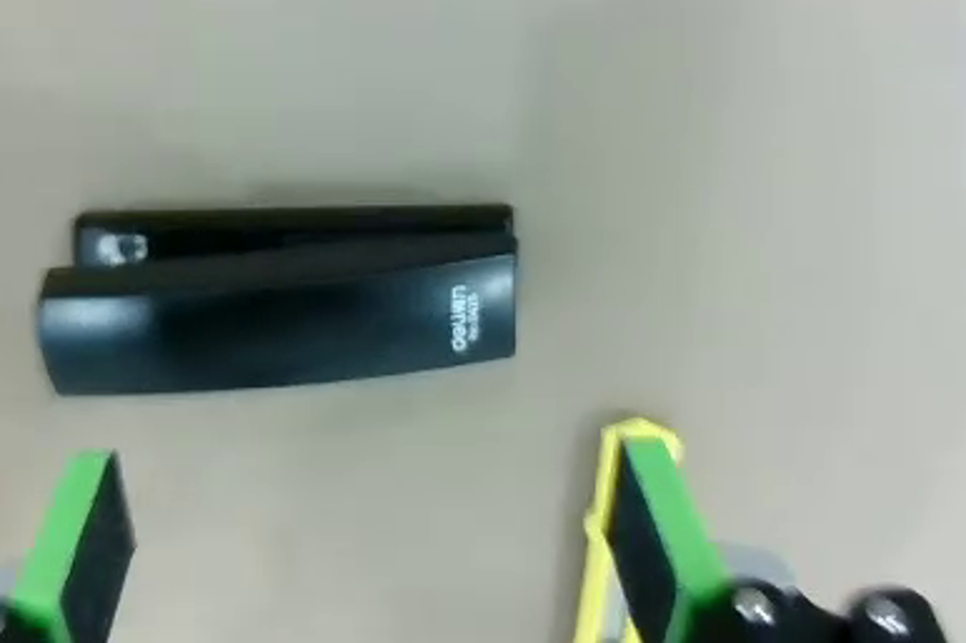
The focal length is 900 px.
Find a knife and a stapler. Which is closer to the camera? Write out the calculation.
Knife: pixel (594, 639), depth ≈ 26.9 cm
Stapler: pixel (274, 303), depth ≈ 20.2 cm
Comparison: 20.2 < 26.9
Closer: stapler
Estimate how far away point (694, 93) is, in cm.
22.3
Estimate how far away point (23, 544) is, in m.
0.285
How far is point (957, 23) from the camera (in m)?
0.210
